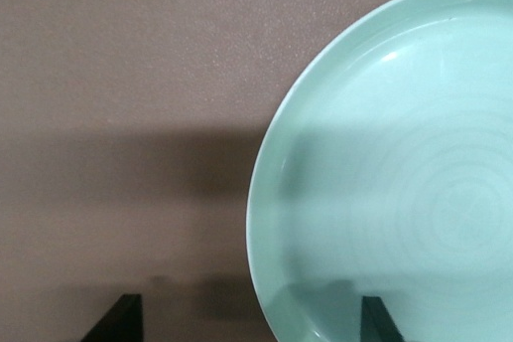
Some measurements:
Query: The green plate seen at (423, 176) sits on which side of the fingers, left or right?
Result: Right
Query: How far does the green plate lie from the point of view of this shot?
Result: About 15.8 cm
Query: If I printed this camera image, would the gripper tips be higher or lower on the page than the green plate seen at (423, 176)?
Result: Lower
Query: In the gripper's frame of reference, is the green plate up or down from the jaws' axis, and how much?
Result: Up: 5.6 cm
